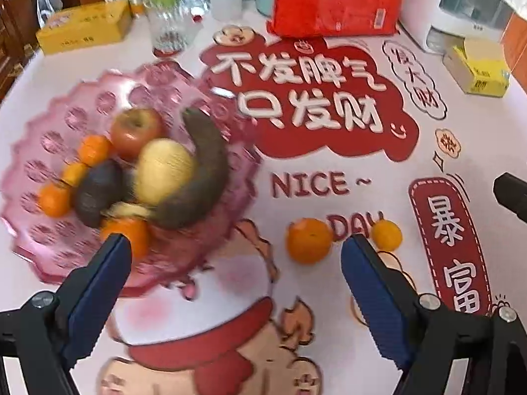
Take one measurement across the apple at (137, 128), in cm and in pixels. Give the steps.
Real size ≈ 6.3 cm
Opposite edges: (113, 147), (158, 112)
Size in the image = √((158 − 113)² + (147 − 112)²) = 57 px
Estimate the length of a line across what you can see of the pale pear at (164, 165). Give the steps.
Real size ≈ 6.5 cm
Opposite edges: (133, 190), (185, 149)
Size in the image = √((185 − 133)² + (190 − 149)²) = 66 px
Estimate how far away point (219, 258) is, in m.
0.292
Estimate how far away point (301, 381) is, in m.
0.218
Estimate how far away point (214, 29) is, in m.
0.540
